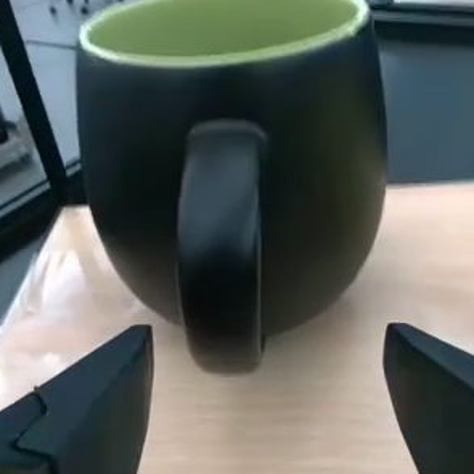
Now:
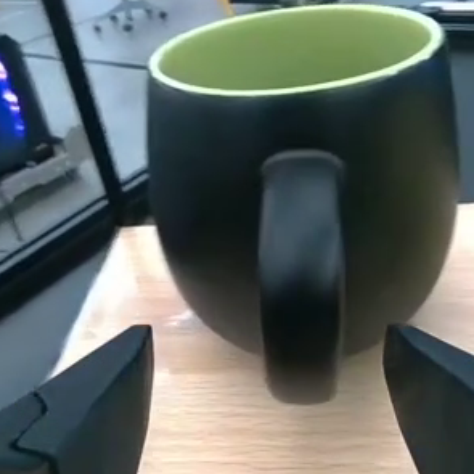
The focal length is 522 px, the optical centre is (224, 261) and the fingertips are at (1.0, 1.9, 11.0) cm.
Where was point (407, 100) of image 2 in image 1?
[331, 72]
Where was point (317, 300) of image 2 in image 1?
[235, 271]
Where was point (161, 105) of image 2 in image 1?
[88, 75]
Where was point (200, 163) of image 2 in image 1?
[126, 133]
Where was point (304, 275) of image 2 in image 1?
[223, 247]
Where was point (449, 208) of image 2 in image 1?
[376, 186]
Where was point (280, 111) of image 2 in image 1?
[204, 79]
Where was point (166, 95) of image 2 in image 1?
[93, 65]
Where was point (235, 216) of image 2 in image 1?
[161, 187]
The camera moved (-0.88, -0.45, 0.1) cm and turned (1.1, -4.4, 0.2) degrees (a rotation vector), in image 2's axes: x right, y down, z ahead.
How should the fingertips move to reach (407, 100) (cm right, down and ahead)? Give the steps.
In image 1: (331, 72)
Lens distortion: small
Corrected for the turn = (331, 72) rotated by (-1.1, 4.4, -0.2) degrees = (372, 79)
Disparity in x = 372 - 407 = -35 px
Pixels from centre = 372 - 224 = 148 px
Depth = (focal length · move right - pixels from centre · move ahead) / disparity = (522 · (-0.88) - 148 · 0.1) / (-35) = (-459.36 - 14.8) / (-35) = -474.16 / (-35) = 13.5 cm
Right of the camera = (x - centre x) · depth / focal length = (407 - 224) · 13.5 / 522 = 4.7 cm
Down from the camera = (y - centre y) · depth / focal length = (100 - 261) · 13.5 / 522 = -4.2 cm
From the fingertips = (right, down, depth) - fingertips = (4.7, -4.2, 13.5) - (1.0, 1.9, 11.0) = (3.7, -6.1, 2.5) cm
Between the fingers? no
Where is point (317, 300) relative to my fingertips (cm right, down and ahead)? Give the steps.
In image 1: (235, 271)
Lens distortion: small
Corrected for the turn = (235, 271) rotated by (-1.1, 4.4, -0.2) degrees = (275, 281)
Disparity in x = 275 - 317 = -42 px
Pixels from centre = 275 - 224 = 51 px
Depth = (focal length · move right - pixels from centre · move ahead) / disparity = (522 · (-0.88) - 51 · 0.1) / (-42) = (-459.36 - 5.1) / (-42) = -464.46 / (-42) = 11.1 cm
Right of the camera = (x - centre x) · depth / focal length = (317 - 224) · 11.1 / 522 = 2.0 cm
Down from the camera = (y - centre y) · depth / focal length = (300 - 261) · 11.1 / 522 = 0.8 cm
From the fingertips = (right, down, depth) - fingertips = (2.0, 0.8, 11.1) - (1.0, 1.9, 11.0) = (1.0, -1.1, 0.1) cm
Between the fingers? yes
